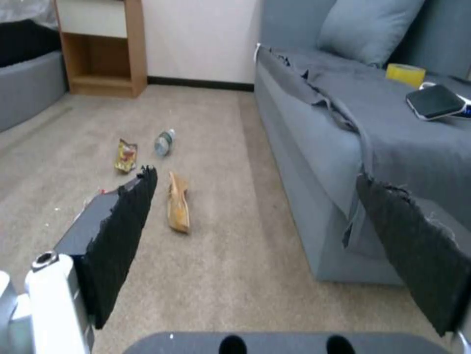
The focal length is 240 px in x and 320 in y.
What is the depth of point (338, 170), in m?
0.47
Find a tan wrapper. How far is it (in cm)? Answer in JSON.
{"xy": [178, 203], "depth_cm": 69.7}
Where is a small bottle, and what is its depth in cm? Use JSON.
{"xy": [165, 142], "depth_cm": 99.3}
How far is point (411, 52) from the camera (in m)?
1.09
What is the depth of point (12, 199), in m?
0.73
